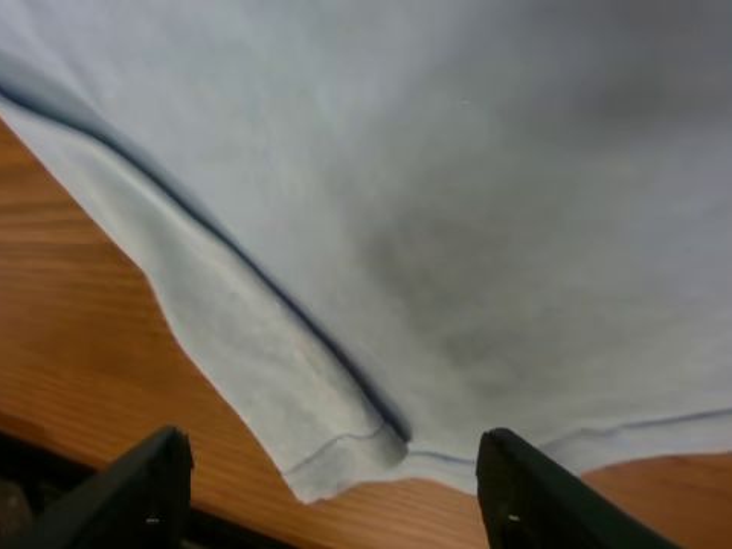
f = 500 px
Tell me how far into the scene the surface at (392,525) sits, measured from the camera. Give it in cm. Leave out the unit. 23.6
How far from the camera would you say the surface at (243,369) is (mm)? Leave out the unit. 220
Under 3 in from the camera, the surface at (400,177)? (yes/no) no
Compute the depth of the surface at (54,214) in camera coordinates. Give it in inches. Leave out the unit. 8.5
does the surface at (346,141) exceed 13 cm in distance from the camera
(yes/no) yes
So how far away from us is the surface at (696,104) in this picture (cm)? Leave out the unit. 13.0
